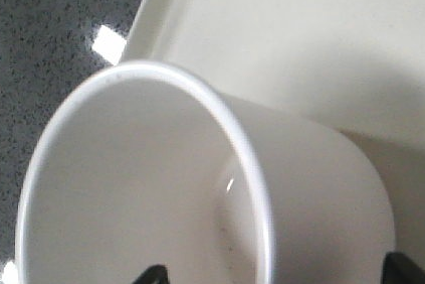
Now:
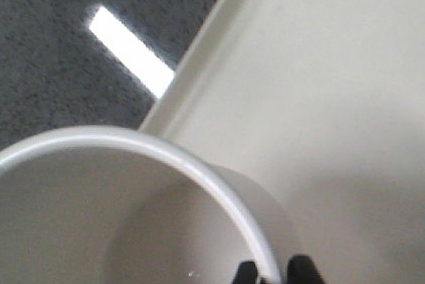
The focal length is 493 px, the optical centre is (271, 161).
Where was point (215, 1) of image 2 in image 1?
out of view
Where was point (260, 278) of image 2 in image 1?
on the gripper
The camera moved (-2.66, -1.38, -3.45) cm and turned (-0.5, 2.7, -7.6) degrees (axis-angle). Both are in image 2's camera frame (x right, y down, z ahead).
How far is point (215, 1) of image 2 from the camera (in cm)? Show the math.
Match in image 1: out of view, so can't triangulate
Depth by eye ≈ 29.3 cm
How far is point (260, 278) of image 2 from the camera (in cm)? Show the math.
Match in image 1: it moves with the camera, so can't triangulate
Depth by eye ≈ 10.3 cm
